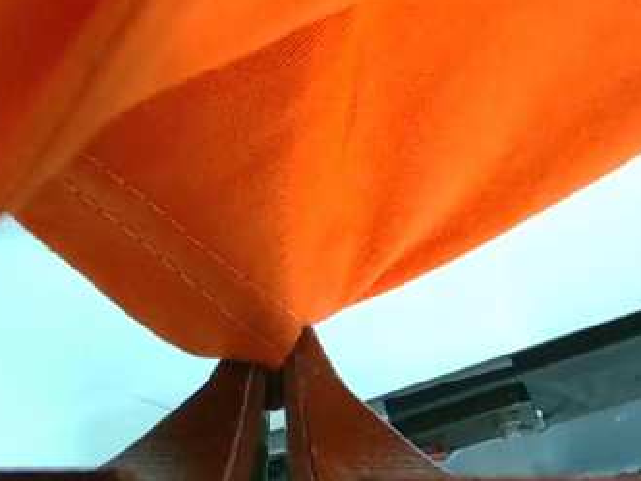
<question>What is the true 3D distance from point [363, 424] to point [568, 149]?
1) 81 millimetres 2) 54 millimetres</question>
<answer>1)</answer>
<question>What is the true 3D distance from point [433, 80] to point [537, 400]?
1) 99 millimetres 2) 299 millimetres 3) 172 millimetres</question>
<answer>2)</answer>
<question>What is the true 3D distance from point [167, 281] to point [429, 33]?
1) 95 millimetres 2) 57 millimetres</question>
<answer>2)</answer>
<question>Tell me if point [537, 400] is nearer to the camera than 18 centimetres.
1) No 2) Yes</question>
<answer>1)</answer>
